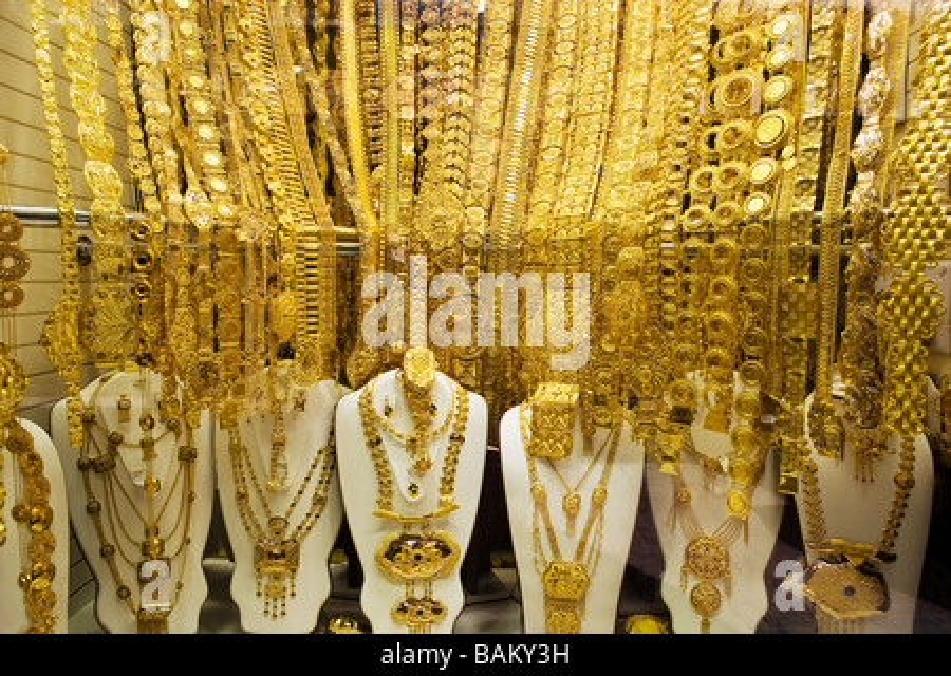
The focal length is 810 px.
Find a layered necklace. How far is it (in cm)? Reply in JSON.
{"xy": [140, 512], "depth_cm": 102.6}
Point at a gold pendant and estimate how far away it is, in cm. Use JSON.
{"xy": [275, 567], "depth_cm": 101.7}
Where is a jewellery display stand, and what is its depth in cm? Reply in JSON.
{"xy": [136, 493], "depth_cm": 102.4}
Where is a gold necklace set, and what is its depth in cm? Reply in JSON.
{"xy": [417, 529], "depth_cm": 100.2}
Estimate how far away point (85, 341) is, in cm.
93.7
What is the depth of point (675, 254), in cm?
92.1
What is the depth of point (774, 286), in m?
0.880
